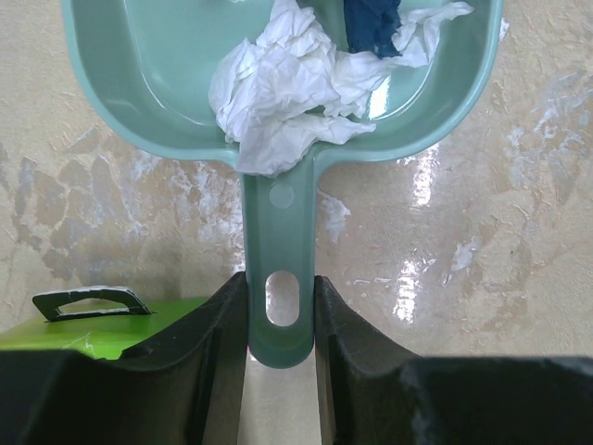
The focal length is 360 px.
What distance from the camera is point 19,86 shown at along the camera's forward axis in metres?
0.190

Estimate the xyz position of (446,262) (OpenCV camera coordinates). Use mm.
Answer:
(73, 19, 183)

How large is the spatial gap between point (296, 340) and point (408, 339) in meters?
0.078

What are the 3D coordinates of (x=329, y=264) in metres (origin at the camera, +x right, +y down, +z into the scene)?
(0.014, 0.020, 0.189)

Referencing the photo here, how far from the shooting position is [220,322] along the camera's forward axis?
0.095 metres

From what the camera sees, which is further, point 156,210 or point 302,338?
point 156,210

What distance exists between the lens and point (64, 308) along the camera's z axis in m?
0.174

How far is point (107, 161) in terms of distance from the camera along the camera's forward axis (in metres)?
0.192

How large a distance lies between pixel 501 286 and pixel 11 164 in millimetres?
270

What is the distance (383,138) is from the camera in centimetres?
13.2

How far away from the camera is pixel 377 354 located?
0.073m

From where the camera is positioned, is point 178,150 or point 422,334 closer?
point 178,150

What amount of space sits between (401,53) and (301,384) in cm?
16.9

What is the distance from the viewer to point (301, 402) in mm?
201

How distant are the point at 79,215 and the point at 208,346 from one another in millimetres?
159

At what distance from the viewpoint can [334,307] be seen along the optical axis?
0.106 m

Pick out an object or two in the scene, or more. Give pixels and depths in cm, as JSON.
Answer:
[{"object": "blue wad", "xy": [371, 23], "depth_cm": 11.6}, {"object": "green-and-black box", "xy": [94, 334], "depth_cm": 15.3}, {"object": "white wad", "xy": [278, 88], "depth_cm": 11.8}]

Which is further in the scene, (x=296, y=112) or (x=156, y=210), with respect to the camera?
(x=156, y=210)
